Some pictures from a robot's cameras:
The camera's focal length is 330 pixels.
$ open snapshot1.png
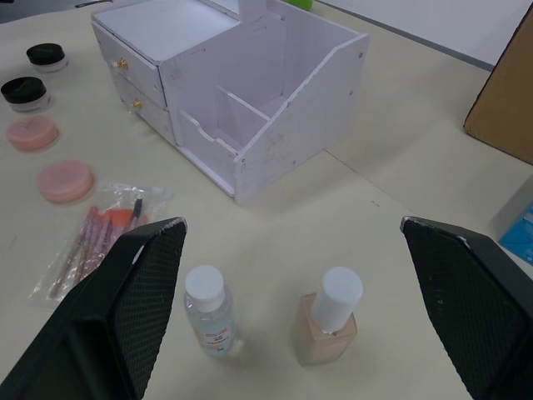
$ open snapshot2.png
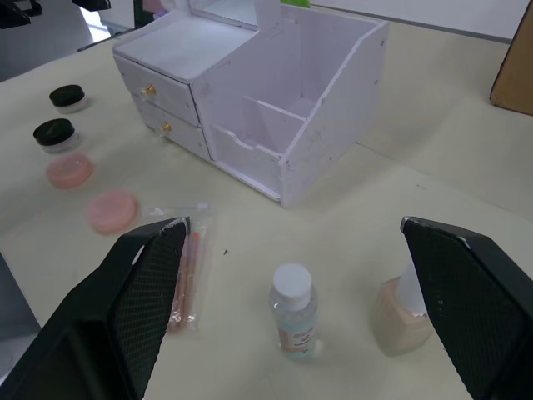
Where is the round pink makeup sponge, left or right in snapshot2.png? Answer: left
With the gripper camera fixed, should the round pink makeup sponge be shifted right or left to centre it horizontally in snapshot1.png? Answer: right
